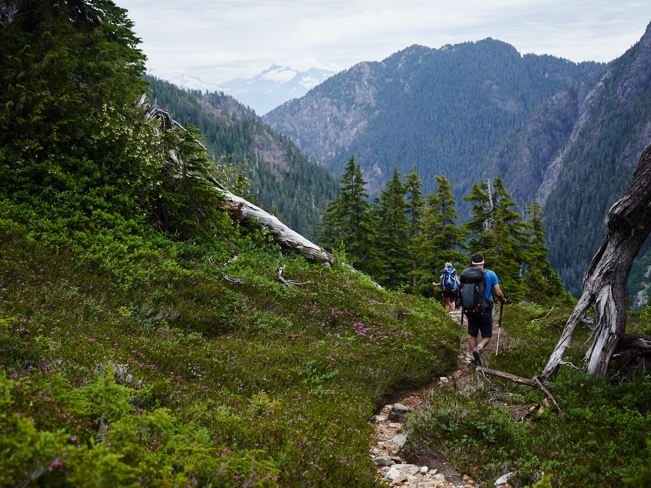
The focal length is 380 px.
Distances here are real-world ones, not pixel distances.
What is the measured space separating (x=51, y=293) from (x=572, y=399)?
29.2 feet

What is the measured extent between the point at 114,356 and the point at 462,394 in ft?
19.1

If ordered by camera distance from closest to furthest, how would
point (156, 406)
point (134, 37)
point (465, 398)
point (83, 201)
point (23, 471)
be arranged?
point (23, 471)
point (156, 406)
point (465, 398)
point (83, 201)
point (134, 37)

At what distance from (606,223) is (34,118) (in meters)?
13.3

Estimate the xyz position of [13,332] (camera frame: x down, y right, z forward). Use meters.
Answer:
(1.12, -3.92, 4.74)

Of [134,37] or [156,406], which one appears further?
[134,37]

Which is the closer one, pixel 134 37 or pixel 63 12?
pixel 63 12

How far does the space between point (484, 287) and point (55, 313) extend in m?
8.40

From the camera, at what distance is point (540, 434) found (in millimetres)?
5424

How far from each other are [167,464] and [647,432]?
5956 mm

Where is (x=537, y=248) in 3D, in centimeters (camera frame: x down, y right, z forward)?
(41, 1814, 3280)

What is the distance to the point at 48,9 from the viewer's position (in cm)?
1260

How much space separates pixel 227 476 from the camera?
347 cm

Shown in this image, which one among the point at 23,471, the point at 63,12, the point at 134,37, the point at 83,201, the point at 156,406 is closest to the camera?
the point at 23,471

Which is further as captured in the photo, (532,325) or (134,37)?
(134,37)

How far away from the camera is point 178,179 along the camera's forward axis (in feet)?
41.2

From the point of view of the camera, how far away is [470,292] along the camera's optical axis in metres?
8.67

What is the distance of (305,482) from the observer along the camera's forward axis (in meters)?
4.07

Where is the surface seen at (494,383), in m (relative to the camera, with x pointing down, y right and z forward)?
(2.70, 3.26, 7.38)

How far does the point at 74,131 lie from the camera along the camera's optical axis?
10.8 m

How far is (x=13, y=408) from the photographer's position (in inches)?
121

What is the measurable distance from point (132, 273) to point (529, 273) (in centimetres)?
3471

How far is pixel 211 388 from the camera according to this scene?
219 inches
